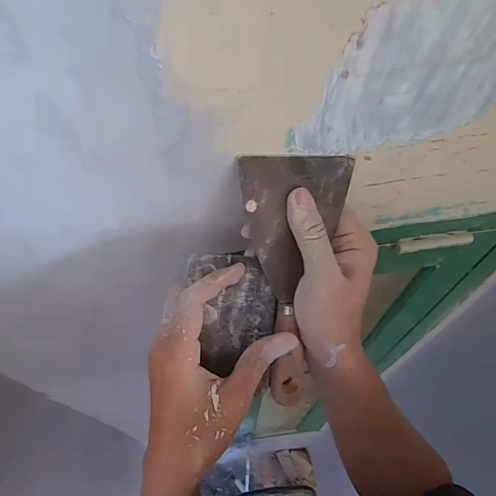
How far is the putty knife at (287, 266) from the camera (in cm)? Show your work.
Edges: (295, 156), (295, 404)
Real size across the line of sight ≈ 19.1 cm
Size in pixels = 404 - 156 = 248 px
Focal length ≈ 360 px
Depth = focal length · real size / size in pixels = 360 · 19.1 / 248 = 27.7 cm
